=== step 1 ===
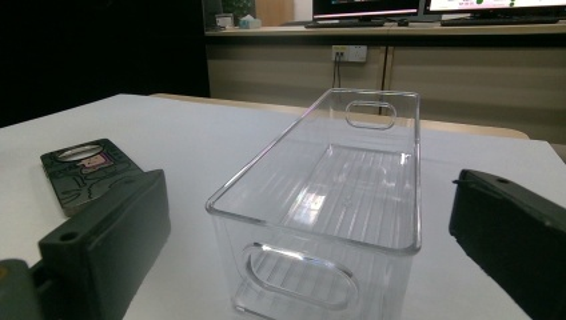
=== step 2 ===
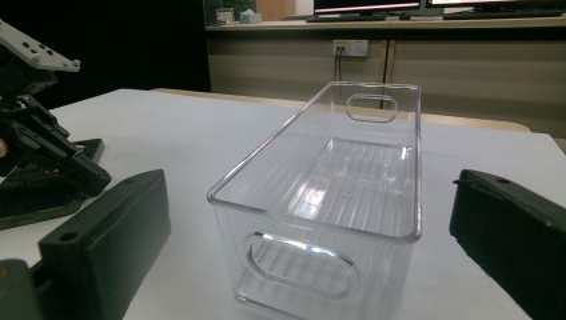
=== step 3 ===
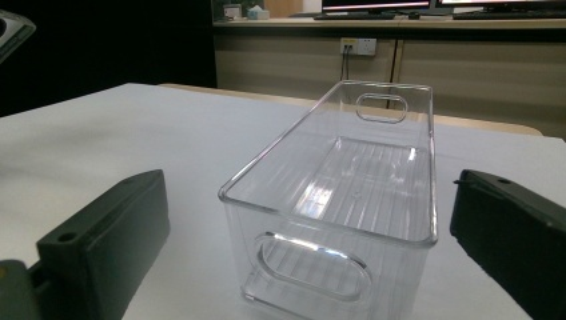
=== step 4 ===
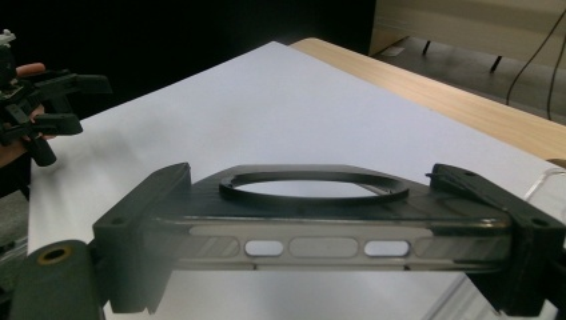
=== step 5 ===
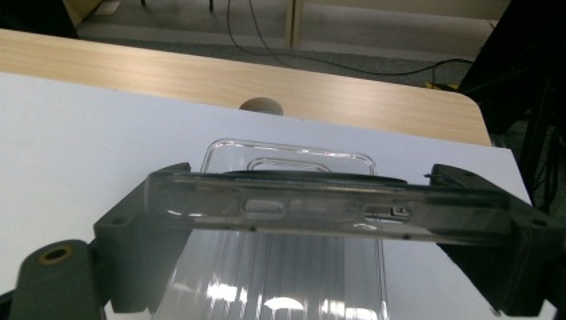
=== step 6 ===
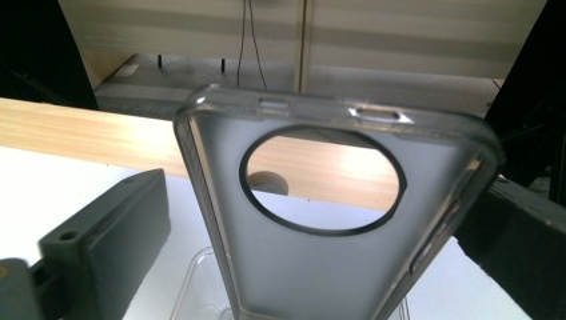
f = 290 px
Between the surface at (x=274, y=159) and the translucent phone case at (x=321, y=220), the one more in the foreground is the translucent phone case at (x=321, y=220).
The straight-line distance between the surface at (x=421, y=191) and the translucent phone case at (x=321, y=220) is 0.5 ft.
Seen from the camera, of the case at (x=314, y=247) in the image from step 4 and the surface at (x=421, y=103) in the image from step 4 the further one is the surface at (x=421, y=103) in the image from step 4.
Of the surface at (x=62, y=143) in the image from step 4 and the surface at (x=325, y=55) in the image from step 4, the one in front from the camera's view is the surface at (x=62, y=143) in the image from step 4.
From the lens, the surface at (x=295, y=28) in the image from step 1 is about 4.9 ft away.
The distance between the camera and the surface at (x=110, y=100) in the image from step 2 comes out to 1.9 ft.
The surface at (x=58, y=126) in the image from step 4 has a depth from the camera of 1.0 ft.
